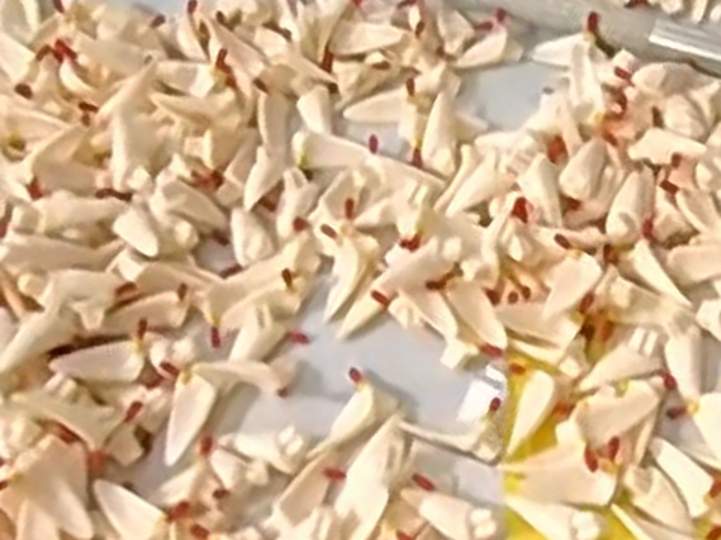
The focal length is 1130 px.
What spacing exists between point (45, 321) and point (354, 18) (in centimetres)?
8.4

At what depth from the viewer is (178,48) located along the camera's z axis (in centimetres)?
23.5

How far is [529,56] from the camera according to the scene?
22.4 centimetres

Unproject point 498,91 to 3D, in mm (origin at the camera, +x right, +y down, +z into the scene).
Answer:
(27, -36, 222)

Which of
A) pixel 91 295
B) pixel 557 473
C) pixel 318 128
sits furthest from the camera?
pixel 318 128

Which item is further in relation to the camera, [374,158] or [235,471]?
[374,158]

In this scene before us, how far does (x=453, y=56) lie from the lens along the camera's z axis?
0.225 metres

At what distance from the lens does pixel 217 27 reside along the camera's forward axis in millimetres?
229

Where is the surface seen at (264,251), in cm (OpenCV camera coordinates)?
(-1.7, -0.3, 20.7)

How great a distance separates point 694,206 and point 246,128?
8.6 cm

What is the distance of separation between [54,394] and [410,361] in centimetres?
5.8

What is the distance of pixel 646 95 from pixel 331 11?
2.59 inches

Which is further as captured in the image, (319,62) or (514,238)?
(319,62)

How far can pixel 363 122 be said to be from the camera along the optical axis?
222mm

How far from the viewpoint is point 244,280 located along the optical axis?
20.5 centimetres

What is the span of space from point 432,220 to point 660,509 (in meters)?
0.061

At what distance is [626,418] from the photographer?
0.177 m

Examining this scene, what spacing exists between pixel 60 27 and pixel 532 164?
103mm

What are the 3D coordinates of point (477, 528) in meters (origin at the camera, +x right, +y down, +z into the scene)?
(0.018, 0.039, 0.172)

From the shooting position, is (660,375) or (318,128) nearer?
(660,375)

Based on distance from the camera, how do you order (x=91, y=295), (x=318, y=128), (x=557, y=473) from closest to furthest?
(x=557, y=473)
(x=91, y=295)
(x=318, y=128)

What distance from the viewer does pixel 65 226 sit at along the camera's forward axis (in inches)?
8.06

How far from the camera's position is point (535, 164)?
20.0cm
